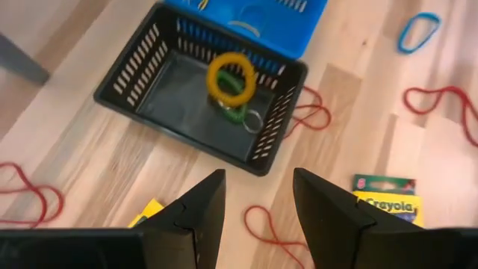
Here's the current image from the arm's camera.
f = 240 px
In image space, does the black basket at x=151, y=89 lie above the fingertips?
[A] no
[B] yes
[B] yes
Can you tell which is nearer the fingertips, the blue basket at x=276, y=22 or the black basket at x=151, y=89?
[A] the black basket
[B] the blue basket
[A] the black basket
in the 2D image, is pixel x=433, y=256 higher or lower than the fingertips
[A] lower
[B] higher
[A] lower
